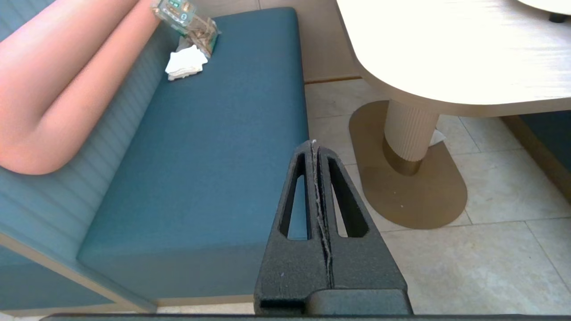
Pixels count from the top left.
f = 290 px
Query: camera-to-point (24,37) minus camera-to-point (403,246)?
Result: -43.7 cm.
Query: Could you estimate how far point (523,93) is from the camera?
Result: 35.0 cm.
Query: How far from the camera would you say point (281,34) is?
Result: 115.3 cm.
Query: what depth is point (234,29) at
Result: 124.6 cm.
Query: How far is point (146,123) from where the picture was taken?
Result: 89.4 cm.
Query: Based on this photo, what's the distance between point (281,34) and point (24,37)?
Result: 81.8 cm.
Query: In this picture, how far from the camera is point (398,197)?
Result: 113.1 cm.
